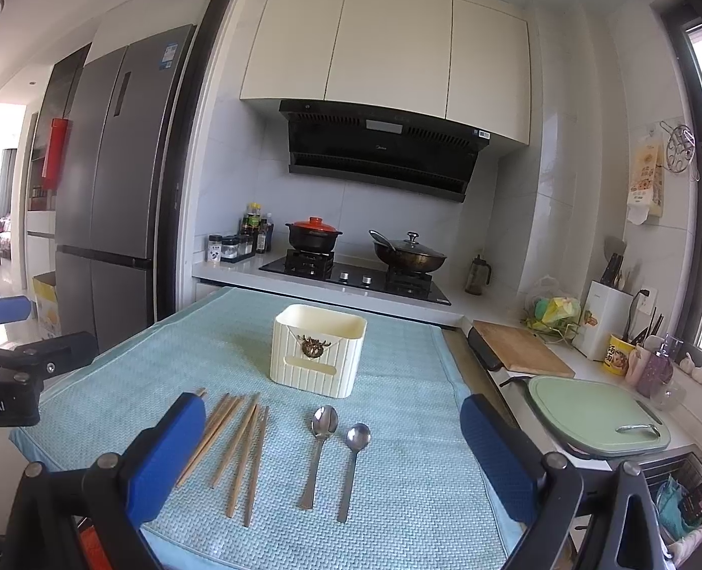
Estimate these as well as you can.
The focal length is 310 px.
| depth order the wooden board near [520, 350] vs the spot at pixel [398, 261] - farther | spot at pixel [398, 261] |
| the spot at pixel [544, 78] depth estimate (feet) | 3 |
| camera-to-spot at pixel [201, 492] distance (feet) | 1 |
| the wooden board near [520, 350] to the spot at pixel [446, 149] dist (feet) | 3 |
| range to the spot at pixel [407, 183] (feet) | 5 |
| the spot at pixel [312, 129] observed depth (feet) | 4 |
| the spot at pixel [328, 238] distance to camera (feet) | 4 |
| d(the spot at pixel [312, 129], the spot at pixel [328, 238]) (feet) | 2 |
